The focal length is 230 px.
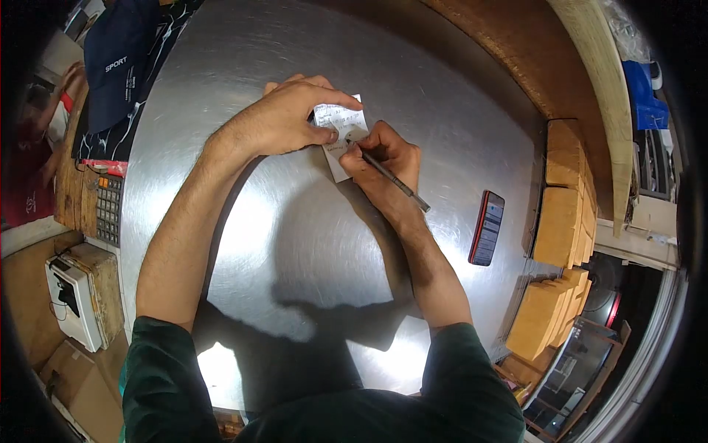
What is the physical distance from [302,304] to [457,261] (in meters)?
0.308

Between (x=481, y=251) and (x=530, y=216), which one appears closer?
(x=481, y=251)

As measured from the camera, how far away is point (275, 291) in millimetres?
299

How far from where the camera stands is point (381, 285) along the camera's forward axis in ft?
1.170

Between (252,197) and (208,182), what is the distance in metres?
0.095

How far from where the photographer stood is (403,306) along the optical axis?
38.0 cm

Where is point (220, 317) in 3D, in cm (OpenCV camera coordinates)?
(-18.3, 13.6, 27.1)

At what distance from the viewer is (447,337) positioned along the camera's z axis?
1.017 feet

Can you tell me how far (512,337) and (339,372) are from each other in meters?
0.606

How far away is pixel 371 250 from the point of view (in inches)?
13.56

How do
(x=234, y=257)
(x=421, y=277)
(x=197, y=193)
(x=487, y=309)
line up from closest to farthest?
(x=197, y=193) < (x=234, y=257) < (x=421, y=277) < (x=487, y=309)

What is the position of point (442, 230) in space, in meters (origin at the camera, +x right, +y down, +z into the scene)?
(0.173, 0.014, 0.390)

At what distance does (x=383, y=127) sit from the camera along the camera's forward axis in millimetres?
247

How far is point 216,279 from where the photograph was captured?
0.264 m

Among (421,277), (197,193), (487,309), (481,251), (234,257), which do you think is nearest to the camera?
(197,193)

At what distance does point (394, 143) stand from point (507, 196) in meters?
0.393

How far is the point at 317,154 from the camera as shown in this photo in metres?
0.298

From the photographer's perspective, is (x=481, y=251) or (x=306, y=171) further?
(x=481, y=251)

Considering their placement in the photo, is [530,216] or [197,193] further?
[530,216]

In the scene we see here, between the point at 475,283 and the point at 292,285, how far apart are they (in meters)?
0.401

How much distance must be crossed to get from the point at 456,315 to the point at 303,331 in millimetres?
249

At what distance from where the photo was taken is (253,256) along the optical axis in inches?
11.08

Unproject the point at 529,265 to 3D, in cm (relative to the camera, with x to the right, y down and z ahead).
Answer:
(58.9, 13.7, 55.2)
